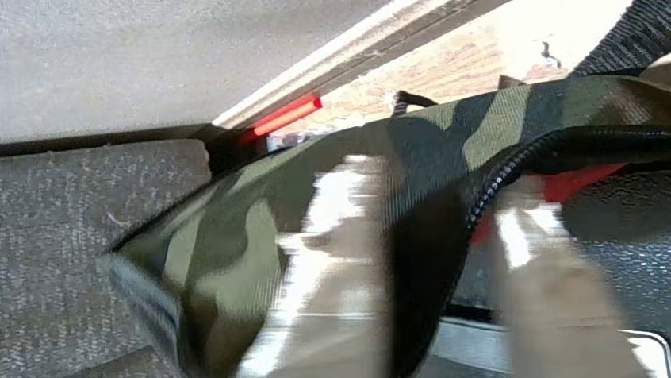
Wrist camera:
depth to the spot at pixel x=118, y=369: 63.1cm
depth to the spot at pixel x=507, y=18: 37.5cm
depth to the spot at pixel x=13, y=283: 57.0cm
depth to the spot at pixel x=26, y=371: 56.6cm
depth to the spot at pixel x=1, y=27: 30.3cm
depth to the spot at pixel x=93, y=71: 41.2cm
